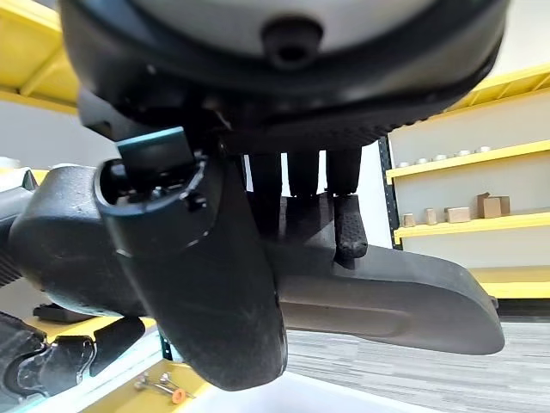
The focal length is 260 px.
Input: how far between the point at 262,155 and the point at 426,280
In cm, please. Digits only.
Output: 9.2
Input: how far between the point at 166,237 and the point at 103,281
In cm, please. Digits only.
Output: 11.8
Input: how far between the point at 267,357 and the point at 280,284
In cm, please. Digits only.
Output: 2.8
Input: What depth does the camera see the point at 103,281 at (cm)? Digits only.
Output: 15.4
